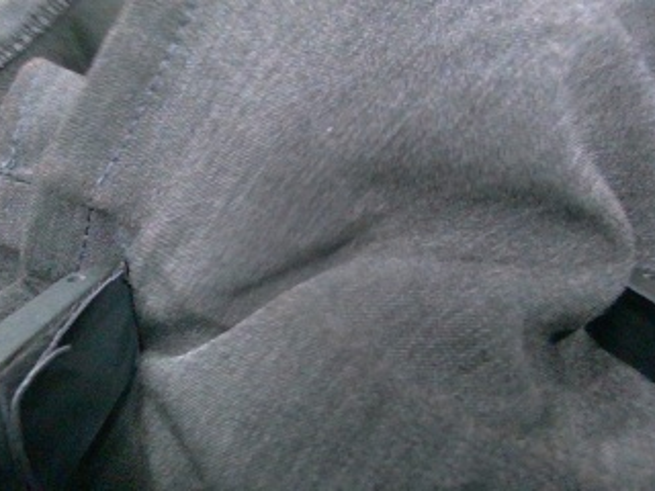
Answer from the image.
Estimate how far from the lens the garment at (367, 205) is. In meters, please.
0.079 m

Please tell me the depth of pixel (455, 99) as seen from the camera. In meters, please.
0.073 m

Depth of pixel (580, 340) from the viewer? In meters, please.
0.082 m

I'm checking: pixel (348, 181) further than 0.05 m from the camera?
yes

Pixel (273, 150) is how far from the camera? In meters, please.
0.080 m

Pixel (281, 101) — depth? In meters, please.
0.081 m

